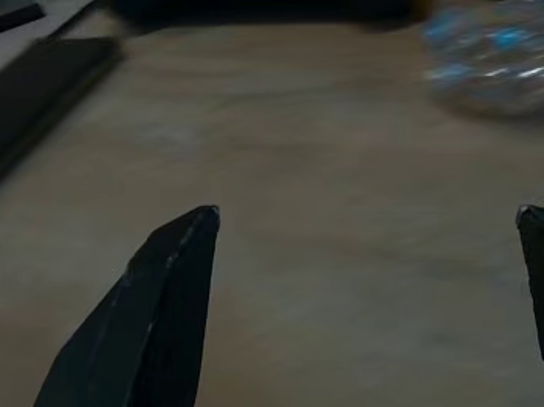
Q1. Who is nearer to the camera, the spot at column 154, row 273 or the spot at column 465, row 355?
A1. the spot at column 154, row 273

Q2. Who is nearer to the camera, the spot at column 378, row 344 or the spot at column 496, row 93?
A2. the spot at column 378, row 344

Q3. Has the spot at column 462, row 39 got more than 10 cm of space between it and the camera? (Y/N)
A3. Y

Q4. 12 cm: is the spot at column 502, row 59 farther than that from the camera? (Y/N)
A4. Y

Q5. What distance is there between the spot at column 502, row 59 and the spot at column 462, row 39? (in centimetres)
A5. about 1.9 cm

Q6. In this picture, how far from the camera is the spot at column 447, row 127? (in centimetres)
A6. about 26.7 cm

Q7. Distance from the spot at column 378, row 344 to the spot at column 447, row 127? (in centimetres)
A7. about 11.4 cm

